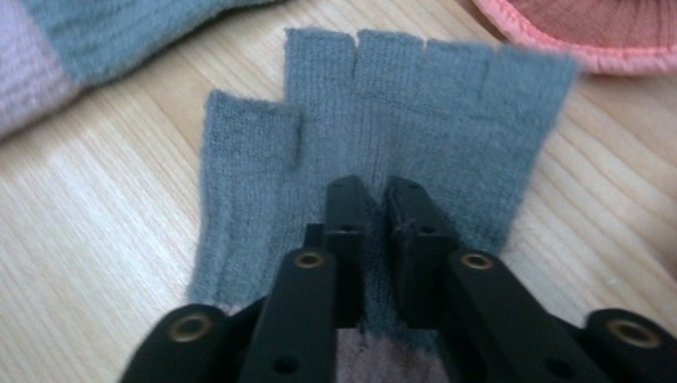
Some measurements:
**Please verify whether the lens is less than 0.2 meters from the grey fingerless glove @ [384, 130].**
yep

**Is point [256, 205] out past 0.072 meters from the camera?**
yep

**Quick one: depth of point [345, 64]? Tell me briefly.**
Roughly 0.109 meters.

**Tell me the distance from the camera to point [201, 201]. Tell me briefly.**
Estimated at 0.115 meters.

